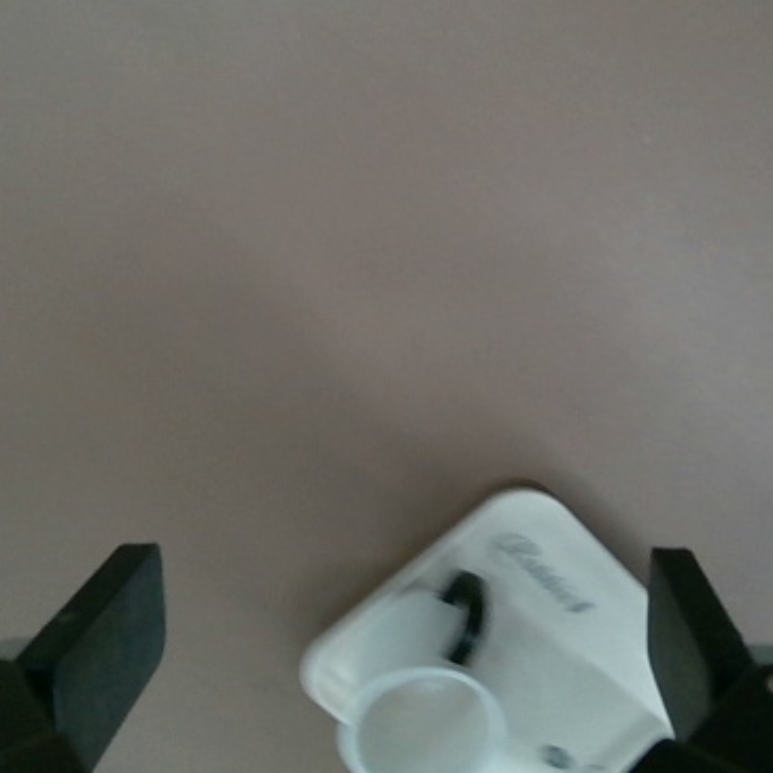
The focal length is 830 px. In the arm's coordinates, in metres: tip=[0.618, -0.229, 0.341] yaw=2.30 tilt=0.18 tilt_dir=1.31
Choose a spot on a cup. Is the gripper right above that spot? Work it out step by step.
Cup: pixel (423, 723)
Going straight down, the gripper lands at: (381, 249)
Error right in the picture ≈ 0.012 m
Error up in the picture ≈ -0.309 m
Picture right, in the arm's axes = (cos(yaw), sin(yaw)) = (cos(2.30), sin(2.30)) = (-0.666, 0.746)
Picture up, in the arm's axes = (-sin(yaw), cos(yaw)) = (-0.746, -0.666)
Move = error right · picture right + error up · picture up = 0.012 · (-0.666, 0.746) + (-0.309) · (-0.746, -0.666) = (0.223, 0.215) m
New position = tip + move = (0.618, -0.229) + (0.223, 0.215) = (0.841, -0.014) m
Distance to move = √(0.223² + 0.215²) = 0.310 m
Lined up (within 0.02 m)? 0.310 ≥ 0.02, so no
